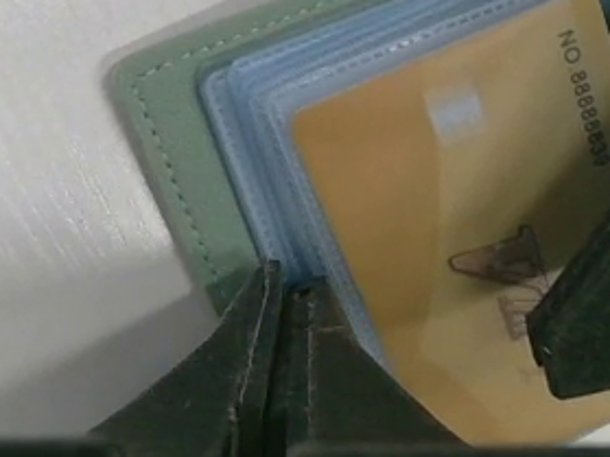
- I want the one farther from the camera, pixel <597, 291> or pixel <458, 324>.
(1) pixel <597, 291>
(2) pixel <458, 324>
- 2
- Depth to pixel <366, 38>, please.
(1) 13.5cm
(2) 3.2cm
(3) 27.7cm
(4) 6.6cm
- 1
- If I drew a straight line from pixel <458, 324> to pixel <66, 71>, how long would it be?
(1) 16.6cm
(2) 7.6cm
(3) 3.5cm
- 2
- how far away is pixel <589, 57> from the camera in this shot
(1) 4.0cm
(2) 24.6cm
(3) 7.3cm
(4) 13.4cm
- 4
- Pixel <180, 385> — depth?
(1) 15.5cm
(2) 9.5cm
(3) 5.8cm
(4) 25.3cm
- 2
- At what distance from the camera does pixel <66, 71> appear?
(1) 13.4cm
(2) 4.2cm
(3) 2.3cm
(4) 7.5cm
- 1
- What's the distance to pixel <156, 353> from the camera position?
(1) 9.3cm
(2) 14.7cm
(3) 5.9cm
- 2
